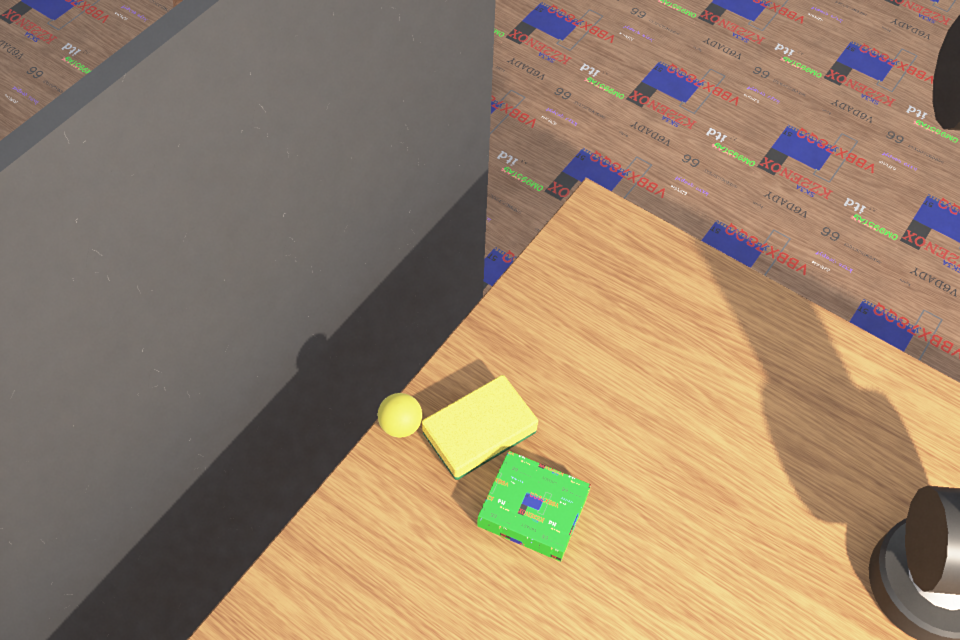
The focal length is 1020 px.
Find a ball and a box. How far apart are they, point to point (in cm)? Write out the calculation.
Ball: pixel (399, 415), depth ≈ 96.7 cm
Box: pixel (533, 505), depth ≈ 93.5 cm
Gap in the image plane ≈ 14.8 cm
Depth gap = 96.7 - 93.5 = 3.2 cm
Distance = √(gap in the image plane² + depth gap²) = √(14.8² + 3.2²) = 15.1 cm
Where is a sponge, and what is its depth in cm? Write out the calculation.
Pixel: (479, 427)
Edges: (436, 452), (522, 400)
Size in pixels = √((522 - 436)² + (452 - 400)²) = 100 px
True size ≈ 9.8 cm
Depth = focal length × true size / size in pixels = 1020 × 9.8 / 100 = 100.0 cm
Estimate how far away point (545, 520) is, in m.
0.93
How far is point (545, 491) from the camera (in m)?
0.94
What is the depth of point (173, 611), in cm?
120.0
